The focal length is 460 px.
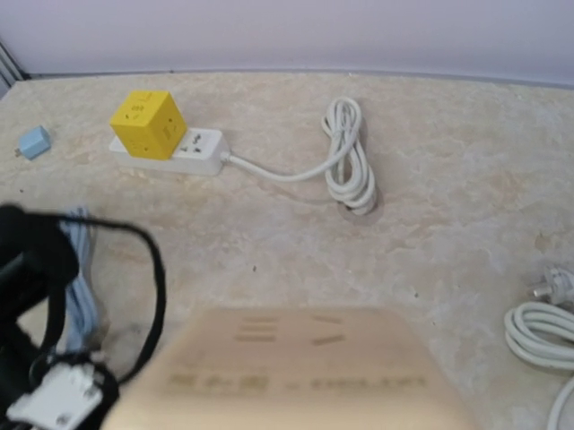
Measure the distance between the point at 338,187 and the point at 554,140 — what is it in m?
0.27

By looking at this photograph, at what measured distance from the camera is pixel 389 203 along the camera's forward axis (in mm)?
468

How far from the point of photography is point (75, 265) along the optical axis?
313 mm

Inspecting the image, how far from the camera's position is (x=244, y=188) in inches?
20.64

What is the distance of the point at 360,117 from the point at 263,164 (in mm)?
126

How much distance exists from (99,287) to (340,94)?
1.250ft

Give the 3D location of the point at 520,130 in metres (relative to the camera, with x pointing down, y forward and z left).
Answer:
(-0.098, 0.490, -0.276)

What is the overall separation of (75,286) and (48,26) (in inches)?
20.99

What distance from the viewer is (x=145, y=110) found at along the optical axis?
502 mm

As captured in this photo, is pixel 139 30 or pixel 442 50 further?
pixel 139 30

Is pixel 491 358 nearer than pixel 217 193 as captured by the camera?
Yes

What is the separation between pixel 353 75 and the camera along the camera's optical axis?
23.81 inches

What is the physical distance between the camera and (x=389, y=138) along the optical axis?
522 millimetres

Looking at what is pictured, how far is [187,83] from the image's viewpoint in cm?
67.8

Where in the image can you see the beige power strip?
(297, 377)

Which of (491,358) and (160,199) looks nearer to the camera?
(491,358)

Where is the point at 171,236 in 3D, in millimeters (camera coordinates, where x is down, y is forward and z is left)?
(24, 505, 124)

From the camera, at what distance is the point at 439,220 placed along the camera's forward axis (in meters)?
0.44

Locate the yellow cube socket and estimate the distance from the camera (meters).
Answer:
(148,124), 0.490 meters
